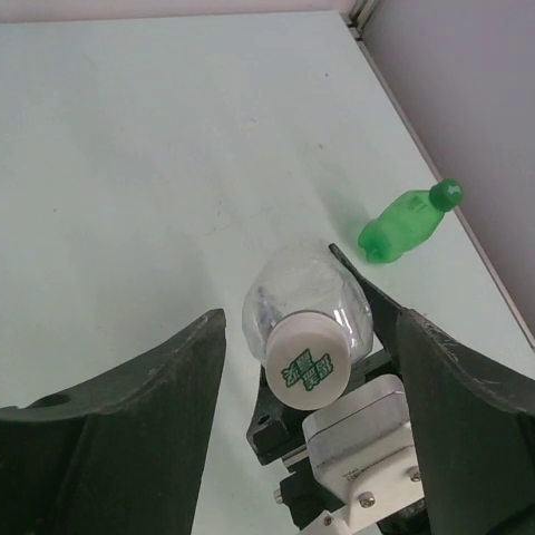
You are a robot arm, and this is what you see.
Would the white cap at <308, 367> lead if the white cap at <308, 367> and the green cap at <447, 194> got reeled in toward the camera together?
yes
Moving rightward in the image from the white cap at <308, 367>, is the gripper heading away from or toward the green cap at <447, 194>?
toward
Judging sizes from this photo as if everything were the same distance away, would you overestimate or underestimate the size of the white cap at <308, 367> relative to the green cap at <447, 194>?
overestimate
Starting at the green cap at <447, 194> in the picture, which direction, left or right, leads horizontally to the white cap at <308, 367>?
left
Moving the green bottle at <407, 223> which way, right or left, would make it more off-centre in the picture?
right
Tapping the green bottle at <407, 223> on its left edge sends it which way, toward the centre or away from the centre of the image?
away from the centre
